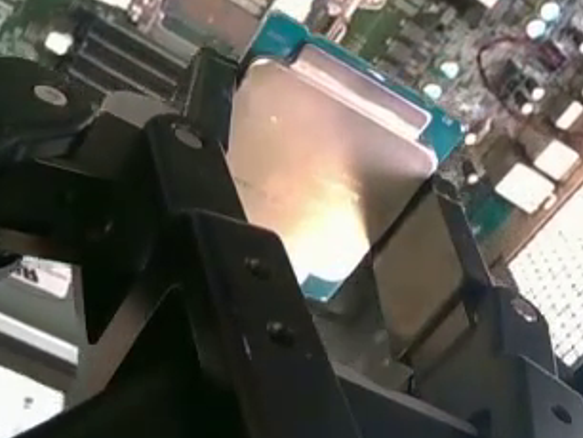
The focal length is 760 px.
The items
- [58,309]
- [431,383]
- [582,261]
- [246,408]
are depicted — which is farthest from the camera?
[582,261]

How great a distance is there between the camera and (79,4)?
0.32 meters

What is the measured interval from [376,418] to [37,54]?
293 millimetres

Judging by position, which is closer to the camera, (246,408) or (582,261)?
(246,408)

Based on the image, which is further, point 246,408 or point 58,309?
point 58,309

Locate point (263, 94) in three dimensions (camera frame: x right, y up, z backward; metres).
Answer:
(-0.005, 0.023, -0.135)

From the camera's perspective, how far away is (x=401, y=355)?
132mm

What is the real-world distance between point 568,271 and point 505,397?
0.24m

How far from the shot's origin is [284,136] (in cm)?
14.0

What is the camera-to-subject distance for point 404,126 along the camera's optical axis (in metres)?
0.14

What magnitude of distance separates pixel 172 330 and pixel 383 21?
0.27 m

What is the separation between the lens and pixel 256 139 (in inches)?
5.53

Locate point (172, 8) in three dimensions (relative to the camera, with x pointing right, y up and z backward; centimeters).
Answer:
(-5.2, 9.2, -32.2)

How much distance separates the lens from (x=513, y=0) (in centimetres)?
32.3

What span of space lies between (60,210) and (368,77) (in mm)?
62

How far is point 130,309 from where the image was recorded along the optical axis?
0.310ft

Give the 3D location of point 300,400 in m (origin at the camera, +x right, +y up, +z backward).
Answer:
(0.001, -0.017, -0.072)

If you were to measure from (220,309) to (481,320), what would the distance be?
0.174ft

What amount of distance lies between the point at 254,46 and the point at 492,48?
0.752ft

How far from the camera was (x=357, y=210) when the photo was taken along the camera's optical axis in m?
0.15

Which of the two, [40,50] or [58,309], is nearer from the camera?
[58,309]

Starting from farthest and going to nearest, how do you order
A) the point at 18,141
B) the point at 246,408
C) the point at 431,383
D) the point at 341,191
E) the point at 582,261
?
the point at 582,261, the point at 341,191, the point at 431,383, the point at 18,141, the point at 246,408

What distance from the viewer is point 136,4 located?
31.9 centimetres
